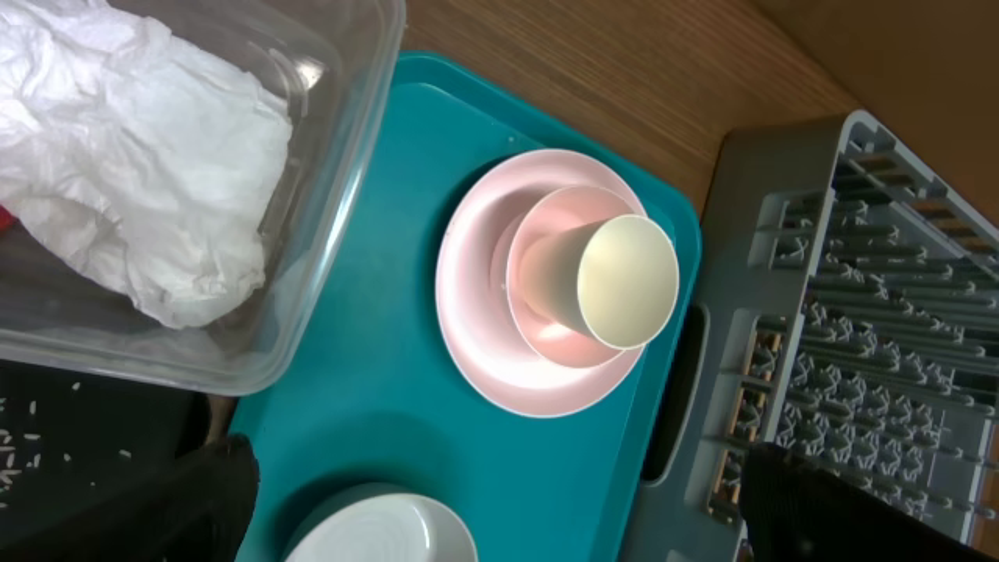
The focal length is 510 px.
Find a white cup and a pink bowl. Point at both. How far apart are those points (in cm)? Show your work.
White cup: pixel (598, 270), depth ≈ 28.0 cm
Pink bowl: pixel (581, 205), depth ≈ 33.6 cm
Difference in the image plane ≈ 4.5 cm
Depth difference = 33.6 − 28.0 = 5.6 cm
Total distance = √(difference in the image plane² + depth difference²) = √(4.5² + 5.6²) = 7.2 cm
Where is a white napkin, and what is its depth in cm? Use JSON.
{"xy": [147, 131], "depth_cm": 22.6}
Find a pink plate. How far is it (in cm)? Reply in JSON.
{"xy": [539, 389], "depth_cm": 36.5}
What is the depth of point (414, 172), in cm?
32.3
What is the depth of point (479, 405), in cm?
35.5
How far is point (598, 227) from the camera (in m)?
0.28
